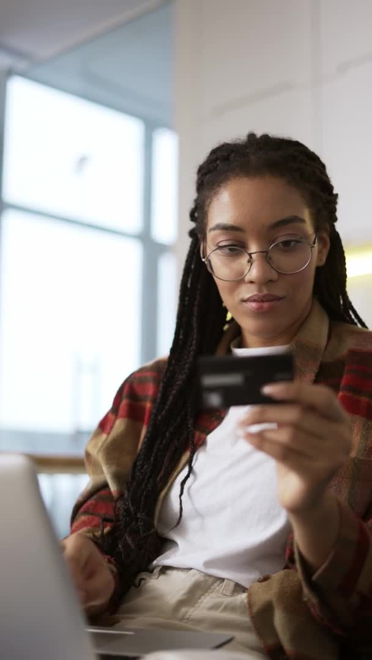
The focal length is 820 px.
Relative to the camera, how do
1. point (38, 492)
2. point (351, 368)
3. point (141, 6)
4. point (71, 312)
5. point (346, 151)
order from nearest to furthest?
point (38, 492) < point (351, 368) < point (346, 151) < point (141, 6) < point (71, 312)

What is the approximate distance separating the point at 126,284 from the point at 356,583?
385cm

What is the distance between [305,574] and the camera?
85 centimetres

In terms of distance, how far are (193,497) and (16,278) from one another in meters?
3.31

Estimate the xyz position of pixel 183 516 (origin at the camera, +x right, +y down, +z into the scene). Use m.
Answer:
(0.00, 0.26, 1.16)

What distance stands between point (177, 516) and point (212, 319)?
35 centimetres

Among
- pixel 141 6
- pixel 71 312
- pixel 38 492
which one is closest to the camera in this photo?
pixel 38 492

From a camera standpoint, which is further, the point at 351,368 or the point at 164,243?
the point at 164,243

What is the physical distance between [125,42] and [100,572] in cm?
338

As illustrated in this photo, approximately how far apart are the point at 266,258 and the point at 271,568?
413mm

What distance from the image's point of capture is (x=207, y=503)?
1.12 metres

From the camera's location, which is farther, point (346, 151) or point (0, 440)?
point (0, 440)

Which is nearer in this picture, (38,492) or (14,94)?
(38,492)

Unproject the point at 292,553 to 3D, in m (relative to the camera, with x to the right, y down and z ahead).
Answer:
(0.13, 0.27, 0.98)

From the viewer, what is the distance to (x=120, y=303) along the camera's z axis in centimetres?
459

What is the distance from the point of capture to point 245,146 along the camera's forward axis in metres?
1.25

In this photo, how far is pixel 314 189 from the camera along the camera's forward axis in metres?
1.21

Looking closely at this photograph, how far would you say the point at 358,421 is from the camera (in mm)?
1060

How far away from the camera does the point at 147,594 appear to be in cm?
110

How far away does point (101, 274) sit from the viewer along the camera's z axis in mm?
4508

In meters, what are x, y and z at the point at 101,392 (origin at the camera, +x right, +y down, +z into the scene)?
(-0.45, 0.33, 4.40)

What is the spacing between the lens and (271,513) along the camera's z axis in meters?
1.06

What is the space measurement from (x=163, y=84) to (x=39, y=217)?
3.20ft
